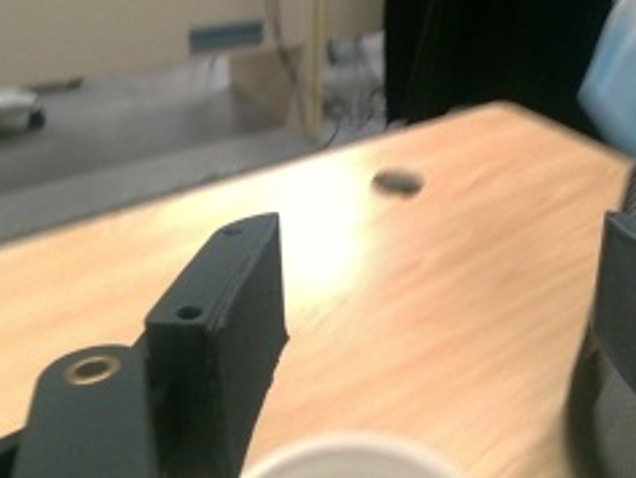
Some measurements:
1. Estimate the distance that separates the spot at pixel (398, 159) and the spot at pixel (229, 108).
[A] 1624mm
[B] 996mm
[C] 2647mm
[A]
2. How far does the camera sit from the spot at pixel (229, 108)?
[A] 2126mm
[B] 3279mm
[A]
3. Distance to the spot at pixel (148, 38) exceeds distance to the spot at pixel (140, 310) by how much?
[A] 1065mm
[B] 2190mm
[A]
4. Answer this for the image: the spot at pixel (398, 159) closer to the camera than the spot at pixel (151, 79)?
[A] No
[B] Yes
[B]
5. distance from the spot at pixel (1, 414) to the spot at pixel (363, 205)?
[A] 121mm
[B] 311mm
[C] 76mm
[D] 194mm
[B]
